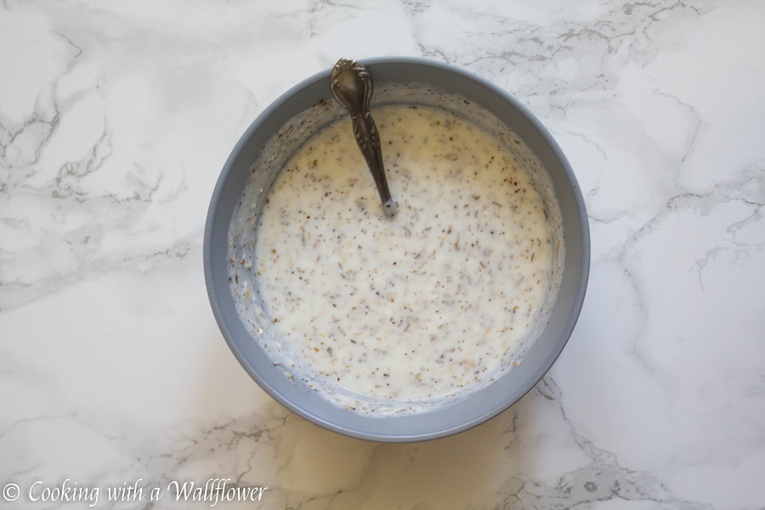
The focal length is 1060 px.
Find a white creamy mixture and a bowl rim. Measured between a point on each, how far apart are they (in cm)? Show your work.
White creamy mixture: pixel (408, 261), depth: about 50.0 cm
Bowl rim: pixel (346, 427), depth: about 46.1 cm
Offset in the image plane: about 7.7 cm
Depth offset = 50.0 - 46.1 = 3.9 cm
Total distance = sqrt(offset in the image plane^2 + depth offset^2) = sqrt(7.7^2 + 3.9^2) = 8.6 cm
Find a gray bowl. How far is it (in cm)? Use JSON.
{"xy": [473, 401], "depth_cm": 47.5}
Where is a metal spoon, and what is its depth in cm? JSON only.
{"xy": [364, 125], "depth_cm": 47.6}
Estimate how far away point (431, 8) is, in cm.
51.5
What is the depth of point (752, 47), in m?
0.51
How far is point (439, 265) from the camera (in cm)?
49.9
